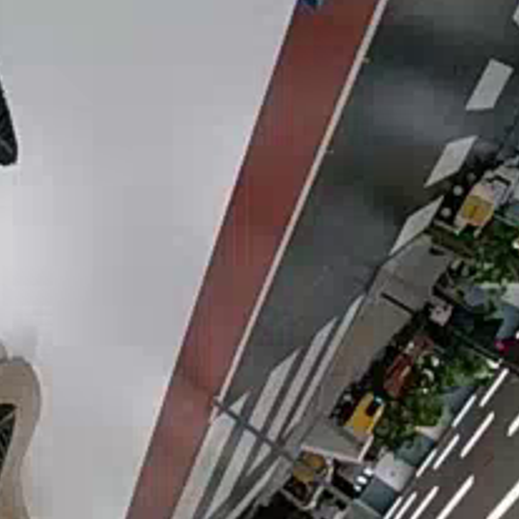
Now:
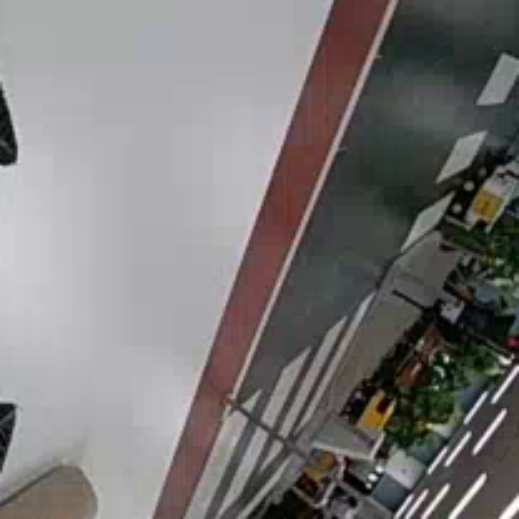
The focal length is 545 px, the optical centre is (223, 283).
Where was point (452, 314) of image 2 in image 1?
[441, 318]
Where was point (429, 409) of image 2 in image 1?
[418, 412]
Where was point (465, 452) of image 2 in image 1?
[453, 455]
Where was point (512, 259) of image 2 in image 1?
[500, 263]
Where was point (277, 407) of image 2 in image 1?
[265, 409]
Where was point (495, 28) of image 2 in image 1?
[484, 35]
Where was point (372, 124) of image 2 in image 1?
[360, 127]
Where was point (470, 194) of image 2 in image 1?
[459, 198]
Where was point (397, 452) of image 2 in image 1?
[386, 455]
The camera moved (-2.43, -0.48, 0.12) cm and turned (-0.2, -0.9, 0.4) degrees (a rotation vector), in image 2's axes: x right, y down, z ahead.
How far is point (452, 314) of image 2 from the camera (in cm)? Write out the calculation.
Same point in image 1: (441, 318)
Lens distortion: small
Without the rotation = (441, 318) rotated by (0.2, 0.9, -0.4) degrees = (451, 315)
Disparity in x = 451 - 452 = -1 px, too small to triangulate
Depth ≈ 912.6 cm
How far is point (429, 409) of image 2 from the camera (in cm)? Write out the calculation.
Same point in image 1: (418, 412)
Lens distortion: small
Without the rotation = (418, 412) rotated by (0.2, 0.9, -0.4) degrees = (428, 409)
Disparity in x = 428 - 429 = -1 px, too small to triangulate
Depth ≈ 932.1 cm
